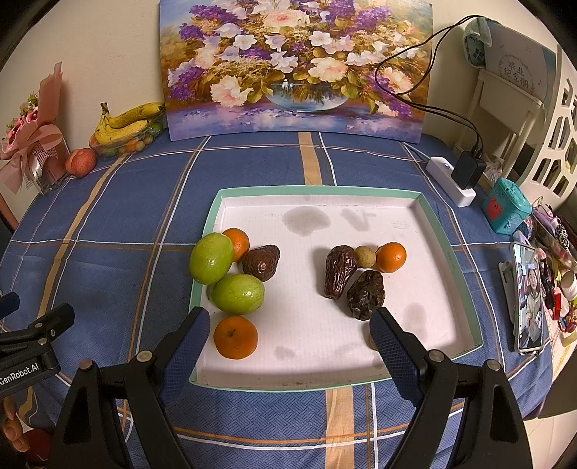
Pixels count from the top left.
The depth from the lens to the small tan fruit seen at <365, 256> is 23 cm.
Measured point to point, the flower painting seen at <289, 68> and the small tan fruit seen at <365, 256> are 39 cm apart.
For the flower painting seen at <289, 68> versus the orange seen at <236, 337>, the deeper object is the flower painting.
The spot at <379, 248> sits 24 cm from the camera.
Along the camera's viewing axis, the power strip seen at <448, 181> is 34 cm out.
